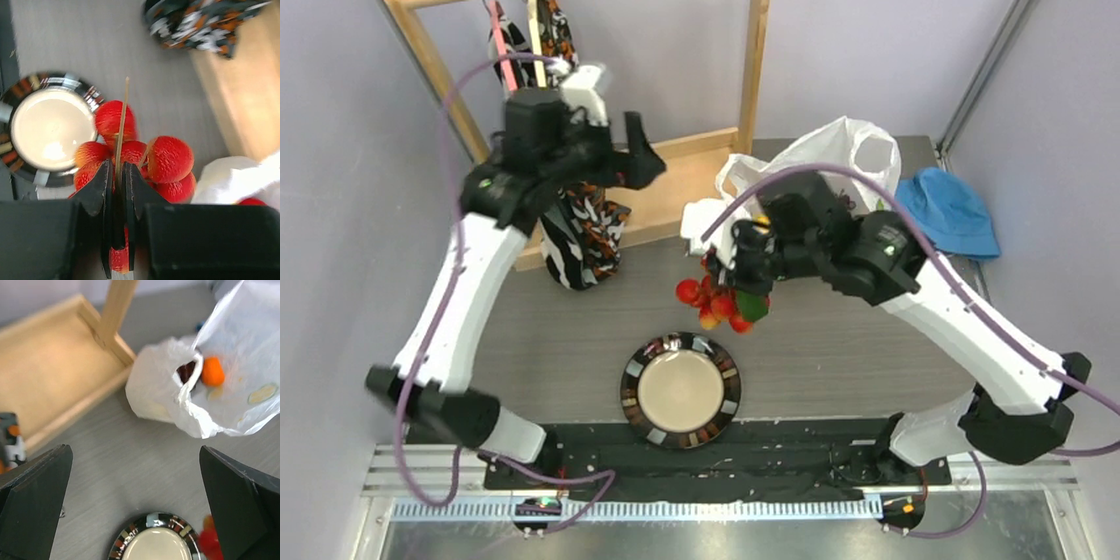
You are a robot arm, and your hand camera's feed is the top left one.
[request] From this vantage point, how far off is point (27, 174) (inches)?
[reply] 16.2 inches
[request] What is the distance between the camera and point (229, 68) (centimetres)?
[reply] 56.4 centimetres
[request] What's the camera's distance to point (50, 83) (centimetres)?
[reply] 43.6 centimetres
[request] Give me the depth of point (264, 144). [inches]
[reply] 23.1 inches
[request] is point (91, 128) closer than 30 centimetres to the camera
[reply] No
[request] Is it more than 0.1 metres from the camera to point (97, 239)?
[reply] No
